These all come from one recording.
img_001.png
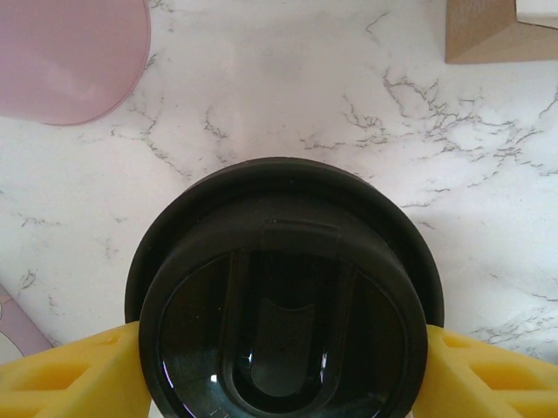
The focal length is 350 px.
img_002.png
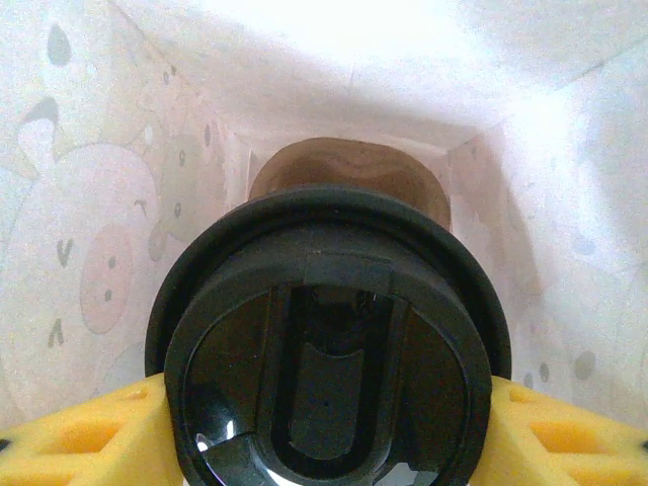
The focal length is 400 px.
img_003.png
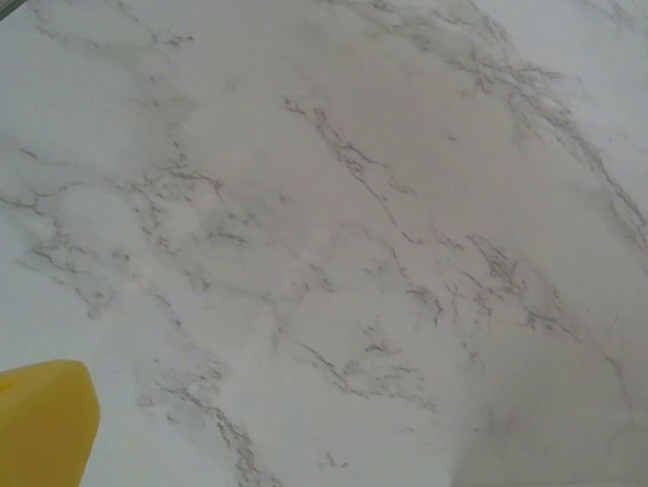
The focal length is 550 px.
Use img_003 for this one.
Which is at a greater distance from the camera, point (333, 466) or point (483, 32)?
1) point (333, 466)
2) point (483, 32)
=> 2
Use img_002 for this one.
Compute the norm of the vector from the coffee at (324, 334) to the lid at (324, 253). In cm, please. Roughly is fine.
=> 2 cm.
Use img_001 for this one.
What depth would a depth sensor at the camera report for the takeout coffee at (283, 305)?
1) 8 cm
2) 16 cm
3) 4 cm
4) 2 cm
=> 1
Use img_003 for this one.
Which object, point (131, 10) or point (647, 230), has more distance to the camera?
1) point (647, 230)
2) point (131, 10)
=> 1
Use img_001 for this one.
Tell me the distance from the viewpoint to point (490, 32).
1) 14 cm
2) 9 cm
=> 1
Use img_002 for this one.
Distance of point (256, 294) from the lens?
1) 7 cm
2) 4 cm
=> 1
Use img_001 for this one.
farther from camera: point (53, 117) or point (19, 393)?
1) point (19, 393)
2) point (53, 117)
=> 2
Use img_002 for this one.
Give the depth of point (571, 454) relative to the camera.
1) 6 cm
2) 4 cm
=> 1
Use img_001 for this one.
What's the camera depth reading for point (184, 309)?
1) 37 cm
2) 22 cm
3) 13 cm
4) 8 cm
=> 4
